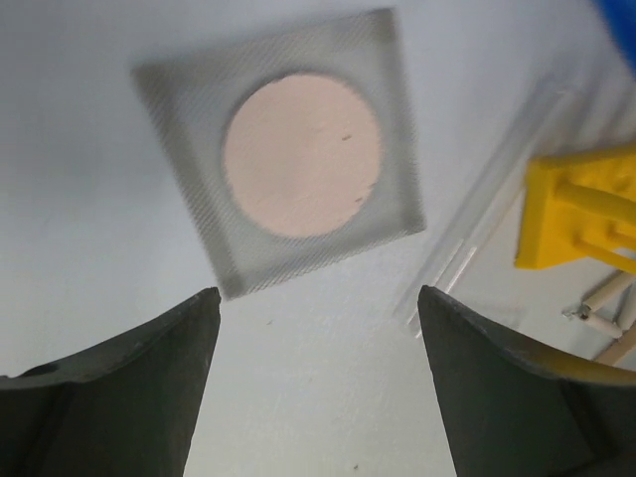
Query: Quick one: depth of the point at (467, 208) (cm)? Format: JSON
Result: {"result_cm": 24.8}
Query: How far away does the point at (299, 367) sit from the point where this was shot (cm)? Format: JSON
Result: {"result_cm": 25.2}
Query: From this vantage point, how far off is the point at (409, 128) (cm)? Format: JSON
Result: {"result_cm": 21.6}
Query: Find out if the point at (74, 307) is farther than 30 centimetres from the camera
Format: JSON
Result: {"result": false}
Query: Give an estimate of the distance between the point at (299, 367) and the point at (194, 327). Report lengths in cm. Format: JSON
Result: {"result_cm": 14.6}
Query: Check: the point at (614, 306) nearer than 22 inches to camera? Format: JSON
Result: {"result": true}
